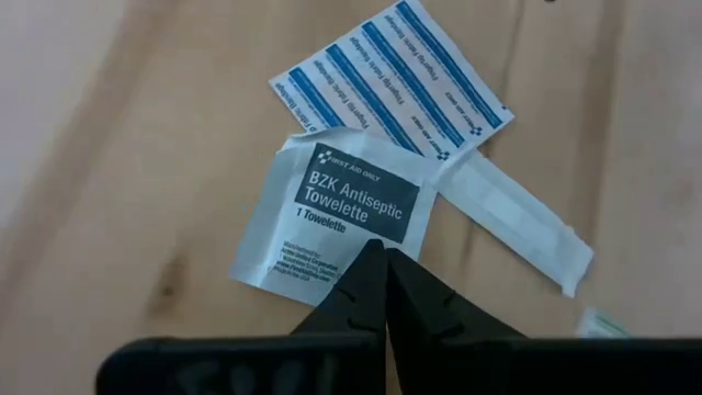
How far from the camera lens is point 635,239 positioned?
0.382 ft

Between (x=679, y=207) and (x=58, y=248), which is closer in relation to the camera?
(x=58, y=248)

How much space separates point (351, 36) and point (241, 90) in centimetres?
3.9

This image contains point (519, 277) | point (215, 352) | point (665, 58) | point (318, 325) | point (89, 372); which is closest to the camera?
point (215, 352)

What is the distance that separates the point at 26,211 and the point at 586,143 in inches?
6.66

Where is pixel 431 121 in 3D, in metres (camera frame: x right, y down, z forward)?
(0.024, -0.025, 0.112)

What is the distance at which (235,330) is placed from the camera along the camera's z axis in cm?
9.2

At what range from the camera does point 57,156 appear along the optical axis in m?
0.095

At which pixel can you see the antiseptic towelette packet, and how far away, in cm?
(332, 214), 10.0 cm

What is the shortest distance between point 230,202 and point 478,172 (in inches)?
2.96

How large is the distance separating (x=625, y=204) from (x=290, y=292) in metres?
0.114

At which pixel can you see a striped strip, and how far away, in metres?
[395,71], 0.113 metres

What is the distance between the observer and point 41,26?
101 millimetres

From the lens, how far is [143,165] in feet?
0.310

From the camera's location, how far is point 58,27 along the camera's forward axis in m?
0.102

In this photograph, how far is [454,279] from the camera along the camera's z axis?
10.3 centimetres

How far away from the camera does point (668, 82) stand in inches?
5.18

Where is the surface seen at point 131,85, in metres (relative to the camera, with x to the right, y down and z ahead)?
(-0.063, -0.032, 0.099)

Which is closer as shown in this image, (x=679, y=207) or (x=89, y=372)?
(x=89, y=372)
